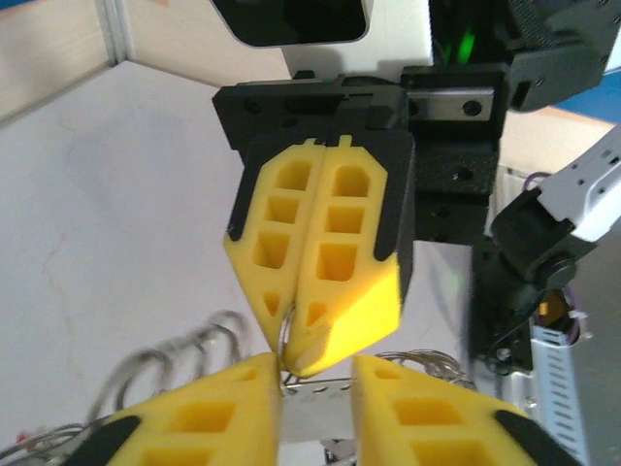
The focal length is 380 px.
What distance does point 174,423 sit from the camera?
0.065m

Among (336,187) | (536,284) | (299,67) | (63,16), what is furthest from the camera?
(63,16)

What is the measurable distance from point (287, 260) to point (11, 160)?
1.977ft

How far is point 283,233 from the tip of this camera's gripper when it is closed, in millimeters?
38

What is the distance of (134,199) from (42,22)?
376 millimetres

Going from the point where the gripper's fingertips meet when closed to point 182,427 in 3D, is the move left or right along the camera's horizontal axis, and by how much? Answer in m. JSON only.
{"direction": "left", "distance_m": 0.024}

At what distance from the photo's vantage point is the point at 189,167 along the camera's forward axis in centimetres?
57.2

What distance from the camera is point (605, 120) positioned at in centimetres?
58.9

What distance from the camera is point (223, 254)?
47.1 centimetres

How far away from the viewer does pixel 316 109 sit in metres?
0.130

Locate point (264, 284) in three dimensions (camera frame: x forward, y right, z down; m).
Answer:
(0.103, -0.013, 0.014)

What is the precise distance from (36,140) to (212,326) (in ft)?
1.381

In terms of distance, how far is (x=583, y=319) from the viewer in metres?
0.475

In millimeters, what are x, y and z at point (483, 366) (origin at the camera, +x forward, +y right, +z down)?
(416, 190, 147)

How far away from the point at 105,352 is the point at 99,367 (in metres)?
0.015

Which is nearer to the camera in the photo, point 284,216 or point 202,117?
point 284,216

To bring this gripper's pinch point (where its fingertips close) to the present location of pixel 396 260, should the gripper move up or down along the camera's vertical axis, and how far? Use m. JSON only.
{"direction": "up", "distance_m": 0.028}

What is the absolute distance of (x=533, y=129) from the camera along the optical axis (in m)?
0.637

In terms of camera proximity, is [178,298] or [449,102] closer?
[449,102]

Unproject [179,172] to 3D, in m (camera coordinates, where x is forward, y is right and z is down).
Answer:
(0.561, -0.194, -0.088)

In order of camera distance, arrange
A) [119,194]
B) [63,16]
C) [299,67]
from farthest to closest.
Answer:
[63,16], [119,194], [299,67]

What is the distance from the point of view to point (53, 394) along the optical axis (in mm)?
338

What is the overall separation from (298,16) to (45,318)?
41.2 centimetres

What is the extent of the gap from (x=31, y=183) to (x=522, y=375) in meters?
0.652

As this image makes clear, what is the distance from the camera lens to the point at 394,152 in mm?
106

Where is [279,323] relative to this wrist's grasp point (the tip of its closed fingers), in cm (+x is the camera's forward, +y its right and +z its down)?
(0.4, -0.9, -1.2)

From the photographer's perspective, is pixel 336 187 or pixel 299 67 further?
pixel 299 67
